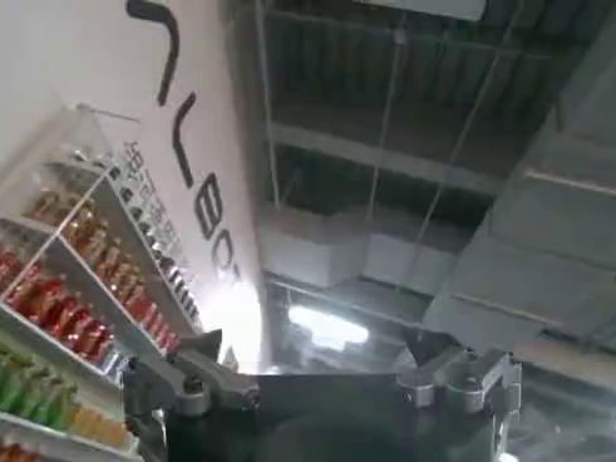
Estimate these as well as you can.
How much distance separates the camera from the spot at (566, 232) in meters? 2.97 m
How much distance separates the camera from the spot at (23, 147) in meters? 1.66 m
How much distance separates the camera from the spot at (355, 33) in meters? 3.75 m
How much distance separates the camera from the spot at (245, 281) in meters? 5.78 m
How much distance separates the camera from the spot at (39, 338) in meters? 1.64 m
